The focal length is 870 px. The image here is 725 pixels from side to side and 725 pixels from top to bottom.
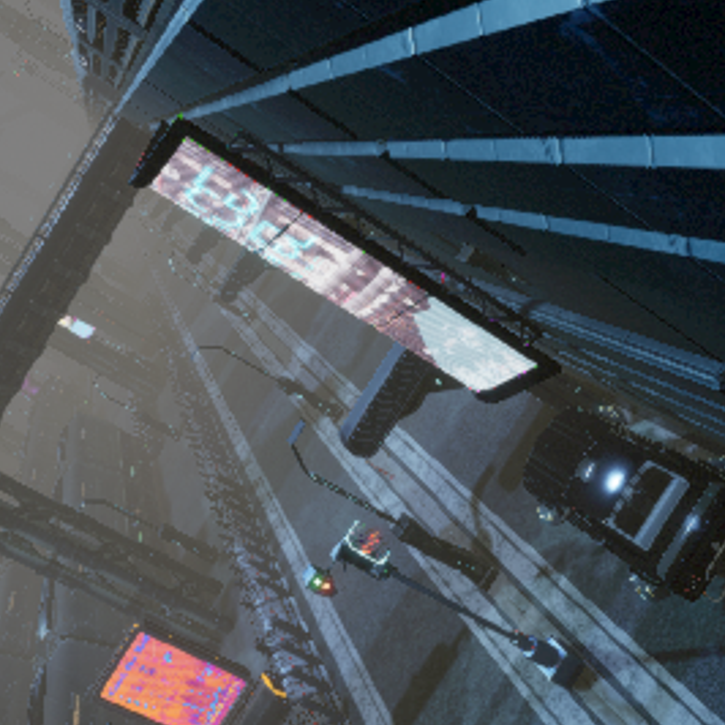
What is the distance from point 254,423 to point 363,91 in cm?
3346

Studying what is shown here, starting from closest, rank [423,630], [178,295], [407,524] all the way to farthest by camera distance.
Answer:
[407,524]
[423,630]
[178,295]

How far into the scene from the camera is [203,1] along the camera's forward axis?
5.54 m

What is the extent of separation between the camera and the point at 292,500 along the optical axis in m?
30.8

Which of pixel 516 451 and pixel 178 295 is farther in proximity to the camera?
pixel 178 295

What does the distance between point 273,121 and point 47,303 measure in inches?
712

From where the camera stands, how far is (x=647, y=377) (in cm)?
1121

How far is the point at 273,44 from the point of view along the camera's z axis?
220 inches

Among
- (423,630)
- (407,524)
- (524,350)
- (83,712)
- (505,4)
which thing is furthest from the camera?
(83,712)

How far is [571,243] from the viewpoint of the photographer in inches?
247

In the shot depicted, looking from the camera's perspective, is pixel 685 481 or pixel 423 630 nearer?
pixel 685 481

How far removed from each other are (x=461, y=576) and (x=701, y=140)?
59.9ft

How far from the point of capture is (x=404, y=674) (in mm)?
20685

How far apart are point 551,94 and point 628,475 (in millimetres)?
12232

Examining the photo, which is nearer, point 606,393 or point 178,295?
point 606,393

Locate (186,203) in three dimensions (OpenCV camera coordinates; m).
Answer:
(-12.97, -11.70, 61.78)

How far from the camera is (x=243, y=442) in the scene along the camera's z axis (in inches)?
1503

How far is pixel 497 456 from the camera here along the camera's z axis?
22.0 m

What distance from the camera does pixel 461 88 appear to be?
14.0 ft

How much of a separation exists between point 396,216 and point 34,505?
72.2ft

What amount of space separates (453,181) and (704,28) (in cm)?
398

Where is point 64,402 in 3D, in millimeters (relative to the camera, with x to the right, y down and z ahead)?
(-26437, 3347, 74407)

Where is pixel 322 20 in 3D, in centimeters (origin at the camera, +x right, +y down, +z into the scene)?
(-22, -180, 447)
